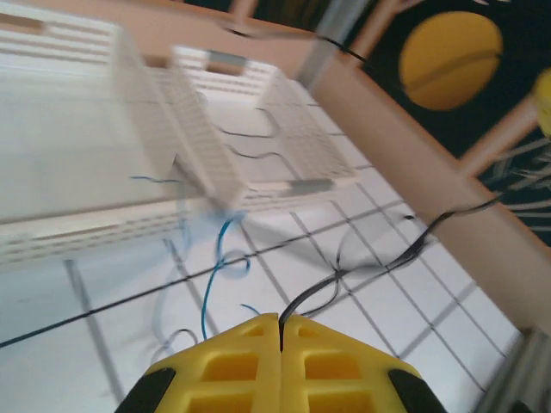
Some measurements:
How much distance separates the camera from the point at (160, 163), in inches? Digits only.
16.9
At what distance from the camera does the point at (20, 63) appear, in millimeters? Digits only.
447
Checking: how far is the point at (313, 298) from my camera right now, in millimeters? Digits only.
430
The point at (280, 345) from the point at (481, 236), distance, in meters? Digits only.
0.711
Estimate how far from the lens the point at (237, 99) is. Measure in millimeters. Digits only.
636
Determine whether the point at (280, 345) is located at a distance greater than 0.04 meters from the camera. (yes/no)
Yes
